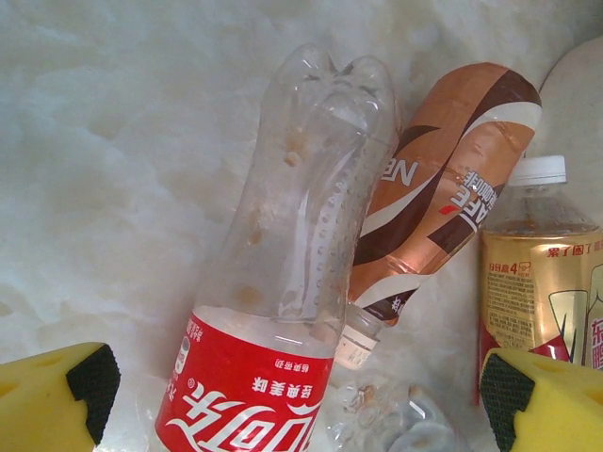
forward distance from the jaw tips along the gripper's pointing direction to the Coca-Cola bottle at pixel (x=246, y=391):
1.9 cm
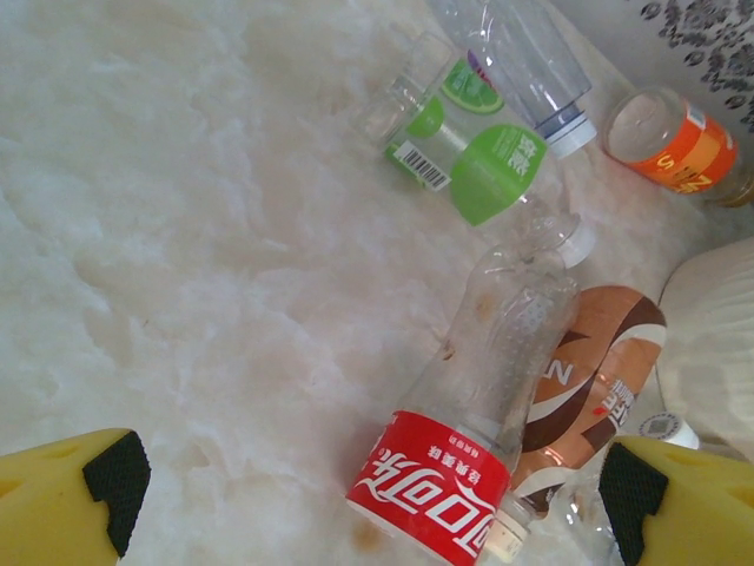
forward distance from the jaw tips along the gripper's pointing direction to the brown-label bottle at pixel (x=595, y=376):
13.1 cm
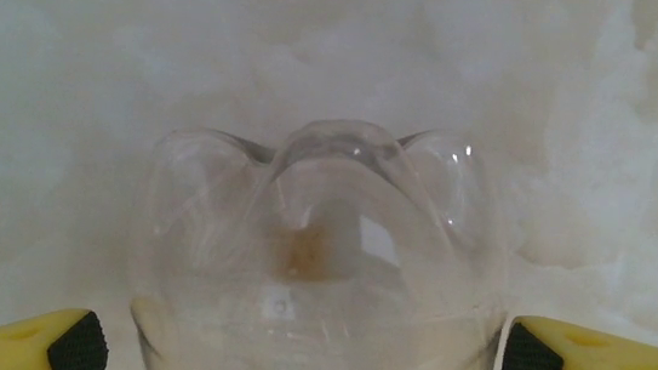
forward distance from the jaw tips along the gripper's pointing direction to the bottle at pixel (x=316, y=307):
1.6 cm
